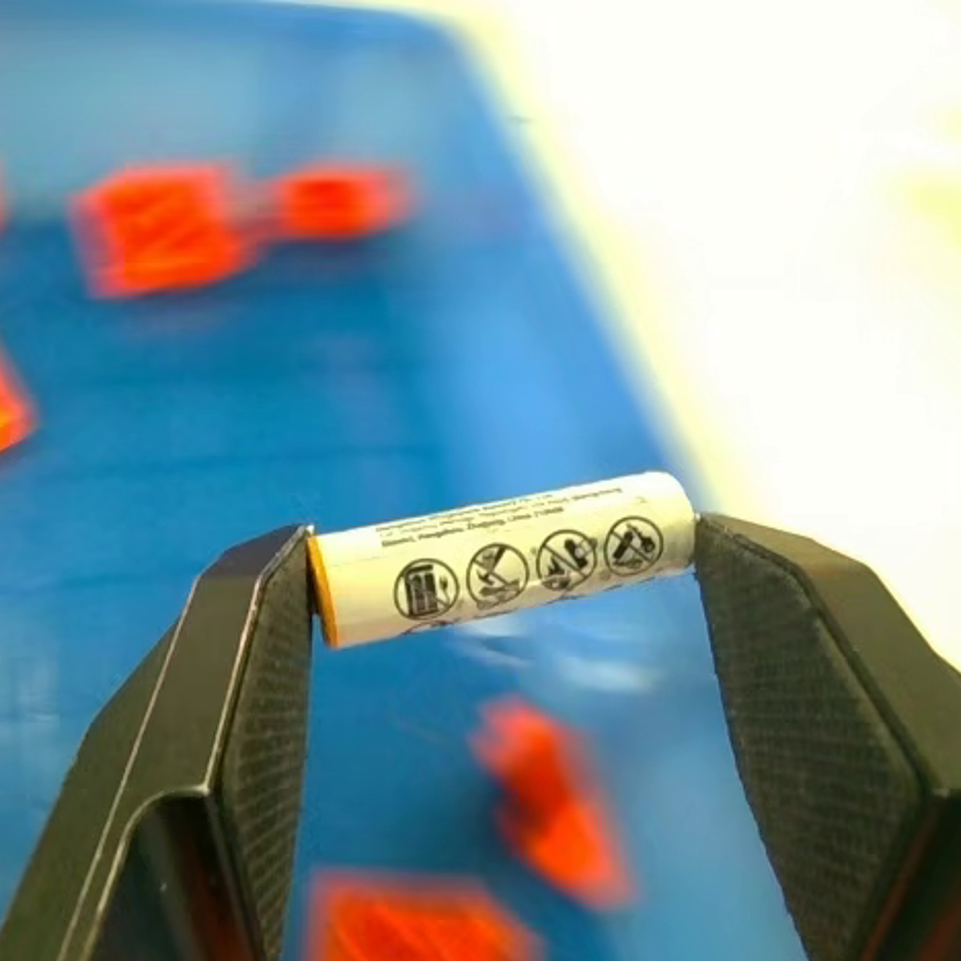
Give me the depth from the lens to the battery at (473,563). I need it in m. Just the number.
0.099
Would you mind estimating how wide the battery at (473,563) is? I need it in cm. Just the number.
1.4
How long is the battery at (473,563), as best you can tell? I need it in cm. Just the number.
4.8
